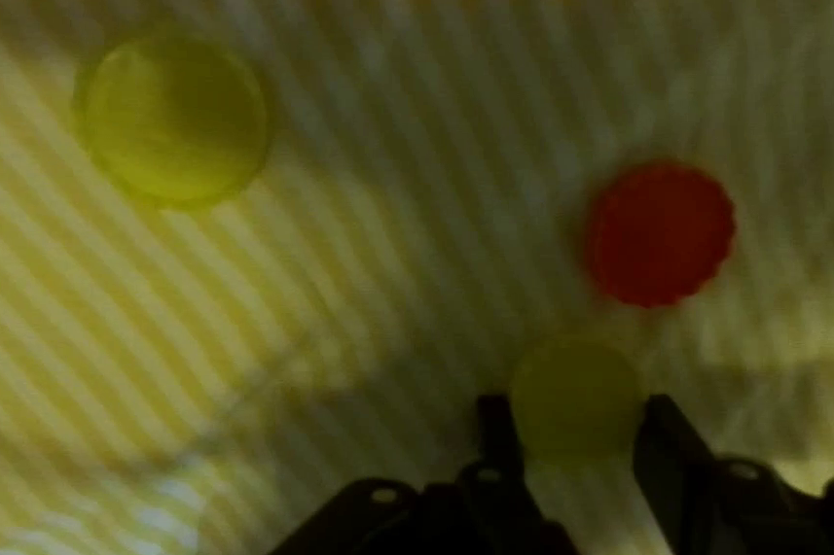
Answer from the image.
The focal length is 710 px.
- What's the grasp width for the red disc at (661, 225)? No need to be exact.
- 3 cm
- Could you tell me the width of the yellow disc at (167, 98)? No need to be exact.
- 3 cm
- What's the range from the camera to the red disc at (661, 225)? No need to be exact.
- 15 cm
- What is the true 3D distance from the red disc at (661, 225) to the yellow disc at (167, 98)? No need to be exact.
- 10 cm
